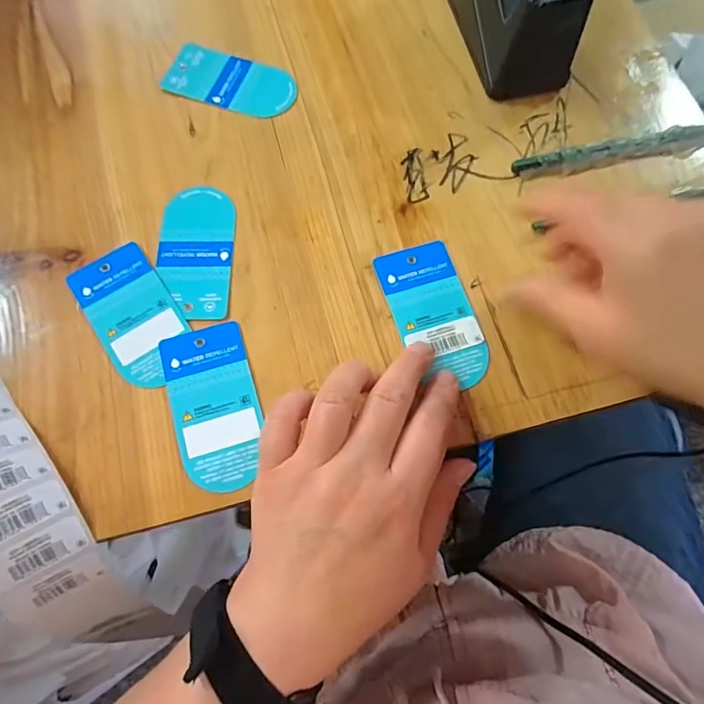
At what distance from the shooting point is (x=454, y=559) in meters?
0.699

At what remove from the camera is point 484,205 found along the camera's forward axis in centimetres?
31.8

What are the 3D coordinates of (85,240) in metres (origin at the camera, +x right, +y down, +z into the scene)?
(-0.167, -0.070, 0.304)

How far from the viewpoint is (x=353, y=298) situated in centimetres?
29.5

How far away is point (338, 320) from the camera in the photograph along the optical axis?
0.953ft

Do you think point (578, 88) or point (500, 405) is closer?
point (500, 405)

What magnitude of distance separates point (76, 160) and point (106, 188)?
3.2 cm

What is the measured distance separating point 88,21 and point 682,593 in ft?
2.175

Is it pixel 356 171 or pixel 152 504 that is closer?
pixel 152 504

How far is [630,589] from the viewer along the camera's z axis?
41.2 cm

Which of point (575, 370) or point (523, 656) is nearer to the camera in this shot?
point (575, 370)

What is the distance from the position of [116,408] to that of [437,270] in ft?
0.667

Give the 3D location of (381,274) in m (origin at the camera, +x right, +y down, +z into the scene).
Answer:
(0.018, -0.048, 0.299)

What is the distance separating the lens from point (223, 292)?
0.294 meters

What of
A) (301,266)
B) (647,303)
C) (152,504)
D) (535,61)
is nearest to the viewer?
(647,303)

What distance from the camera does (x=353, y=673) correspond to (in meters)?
0.360

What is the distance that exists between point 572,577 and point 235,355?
34.3cm

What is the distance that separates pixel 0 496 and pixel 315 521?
156mm

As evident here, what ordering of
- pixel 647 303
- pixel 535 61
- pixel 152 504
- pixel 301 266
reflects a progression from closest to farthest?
pixel 647 303 → pixel 152 504 → pixel 301 266 → pixel 535 61

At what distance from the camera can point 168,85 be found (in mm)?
347

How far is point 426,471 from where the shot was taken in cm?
23.0

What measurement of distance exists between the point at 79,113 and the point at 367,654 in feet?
1.455

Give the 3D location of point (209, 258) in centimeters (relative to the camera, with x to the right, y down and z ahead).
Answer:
(-8.8, -5.8, 30.2)
